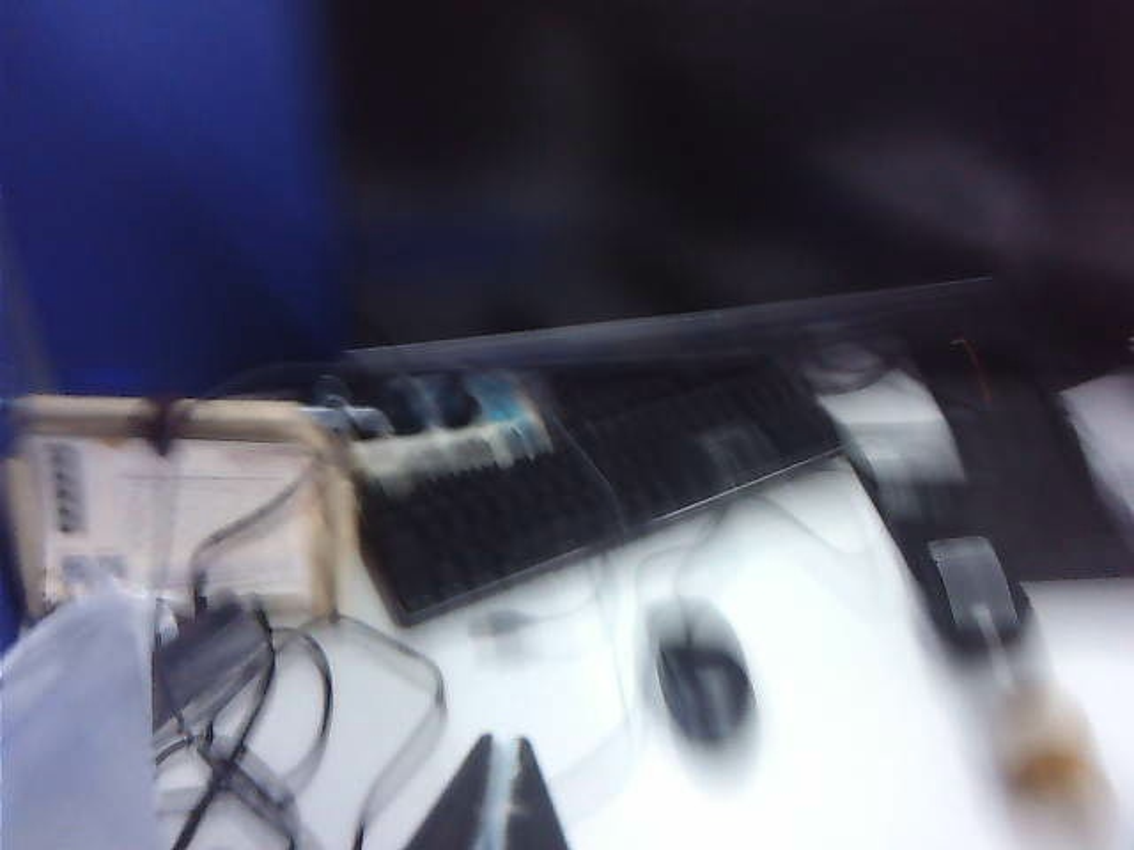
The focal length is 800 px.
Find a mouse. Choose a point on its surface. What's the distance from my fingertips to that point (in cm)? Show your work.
Where the fingertips would meet: pixel (503, 749), depth ≈ 9.5 cm
Mouse: pixel (702, 672), depth ≈ 54.4 cm
Ahead = object depth - fingertip depth = 54.4 - 9.5 = 44.9 cm
Right of the fingertips ≈ 9.1 cm
Down from the fingertips ≈ 12.8 cm
Straight-line distance = √(ahead² + right² + down²) = √(44.9² + 9.1² + 12.8²) = 47.6 cm
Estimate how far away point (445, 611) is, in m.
0.568
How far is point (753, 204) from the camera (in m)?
0.606
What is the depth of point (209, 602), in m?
0.514
